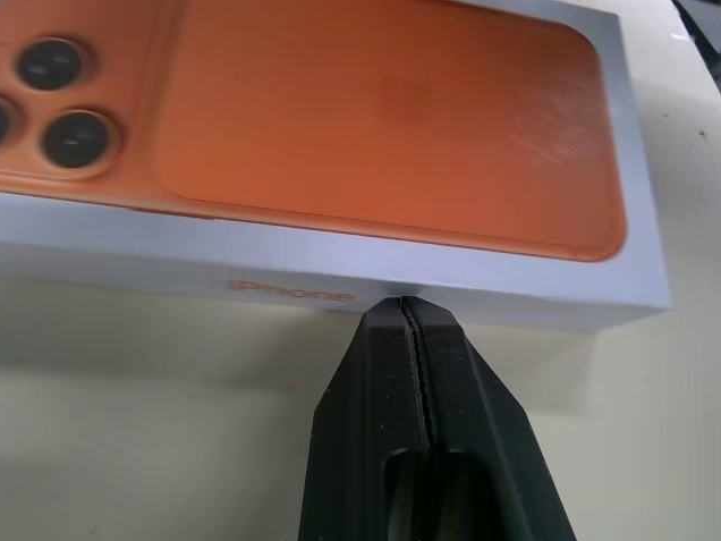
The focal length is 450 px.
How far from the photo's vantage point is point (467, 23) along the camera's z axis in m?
0.104

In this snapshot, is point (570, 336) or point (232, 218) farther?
point (570, 336)

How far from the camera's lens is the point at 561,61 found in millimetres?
107

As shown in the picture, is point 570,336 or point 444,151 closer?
point 444,151

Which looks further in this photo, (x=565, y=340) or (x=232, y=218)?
(x=565, y=340)

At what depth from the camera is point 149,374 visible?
98mm

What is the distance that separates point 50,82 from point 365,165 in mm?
64

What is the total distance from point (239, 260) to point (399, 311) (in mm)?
31

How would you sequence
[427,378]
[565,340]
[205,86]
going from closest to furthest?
[427,378]
[205,86]
[565,340]

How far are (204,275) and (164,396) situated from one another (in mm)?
31

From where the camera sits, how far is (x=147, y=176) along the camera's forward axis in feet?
0.270

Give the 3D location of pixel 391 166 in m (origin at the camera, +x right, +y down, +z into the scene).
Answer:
(0.006, -0.021, 0.089)

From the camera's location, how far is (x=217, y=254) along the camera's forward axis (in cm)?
8.0

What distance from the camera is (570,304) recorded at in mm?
92

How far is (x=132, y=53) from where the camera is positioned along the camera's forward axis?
9.0 cm

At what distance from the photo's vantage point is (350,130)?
0.297ft

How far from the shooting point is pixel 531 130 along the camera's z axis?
0.322 feet

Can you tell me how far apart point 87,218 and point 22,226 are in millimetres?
11

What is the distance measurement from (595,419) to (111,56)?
0.138m

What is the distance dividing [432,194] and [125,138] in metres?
0.060

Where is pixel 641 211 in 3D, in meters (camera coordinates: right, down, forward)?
(0.063, -0.013, 0.099)

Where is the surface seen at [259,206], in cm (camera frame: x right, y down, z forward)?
(-1.9, -1.2, 8.3)

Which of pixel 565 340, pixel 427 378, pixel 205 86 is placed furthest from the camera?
pixel 565 340
